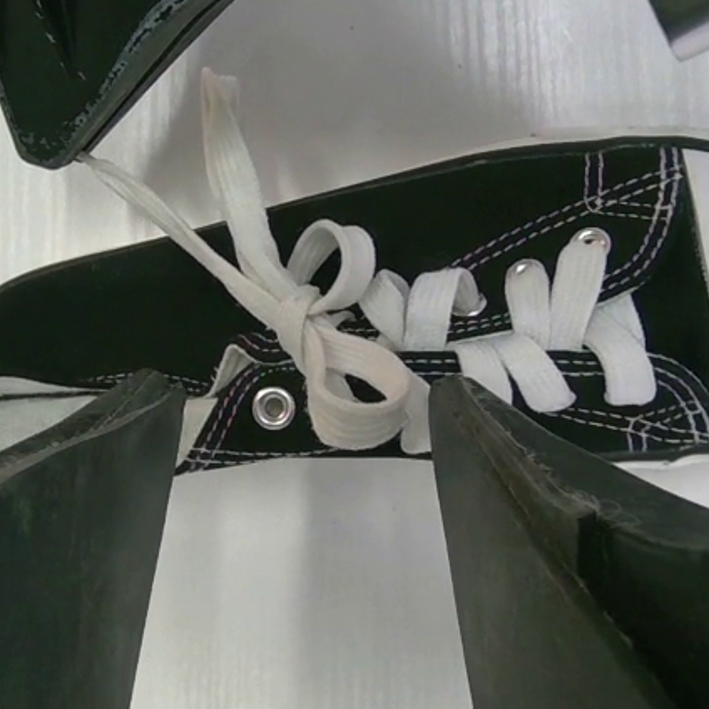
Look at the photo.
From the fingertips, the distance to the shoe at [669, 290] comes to 9 cm.
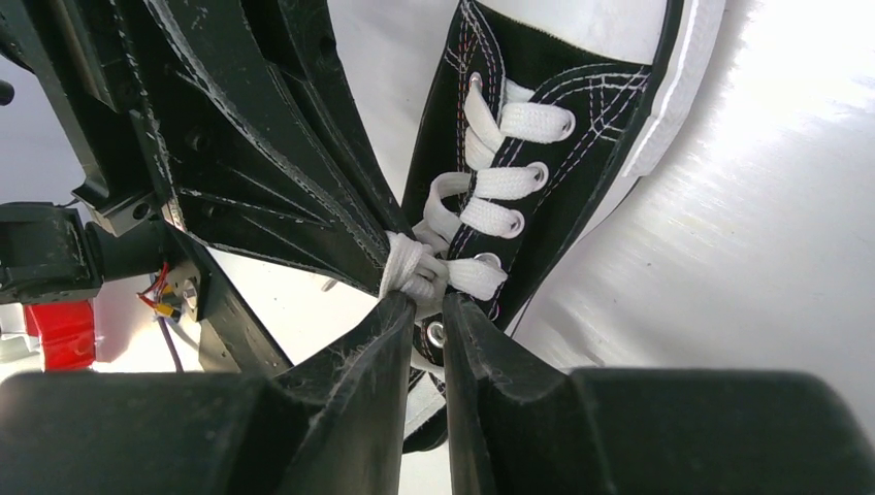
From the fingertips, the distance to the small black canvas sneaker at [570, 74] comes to 8 cm.
